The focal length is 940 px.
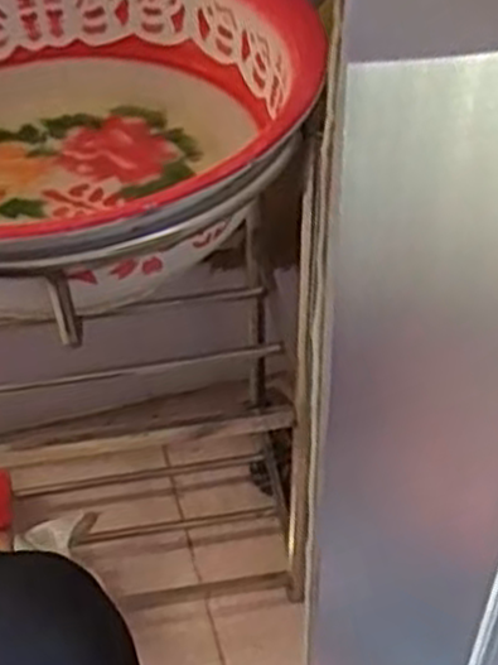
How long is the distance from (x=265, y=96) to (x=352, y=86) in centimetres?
57.1

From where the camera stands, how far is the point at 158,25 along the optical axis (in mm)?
830

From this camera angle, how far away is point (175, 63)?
2.662ft

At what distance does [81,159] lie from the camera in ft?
2.383

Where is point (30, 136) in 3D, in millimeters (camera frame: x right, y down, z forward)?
(-173, -151, 762)

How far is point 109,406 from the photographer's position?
110.8cm

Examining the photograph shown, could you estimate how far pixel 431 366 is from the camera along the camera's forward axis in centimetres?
39.7

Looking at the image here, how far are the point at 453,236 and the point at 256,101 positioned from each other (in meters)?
0.575

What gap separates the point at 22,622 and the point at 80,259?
210 millimetres

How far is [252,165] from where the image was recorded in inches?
22.57

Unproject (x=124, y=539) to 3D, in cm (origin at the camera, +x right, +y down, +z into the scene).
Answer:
(-15.0, 24.7, 109.2)

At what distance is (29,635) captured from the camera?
0.485 m

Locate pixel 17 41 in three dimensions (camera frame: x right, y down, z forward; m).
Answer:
(-0.196, -0.241, 0.824)

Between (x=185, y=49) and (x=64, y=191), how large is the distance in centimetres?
19.1

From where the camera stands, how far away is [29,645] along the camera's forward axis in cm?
47.9

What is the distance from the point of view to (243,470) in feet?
3.822
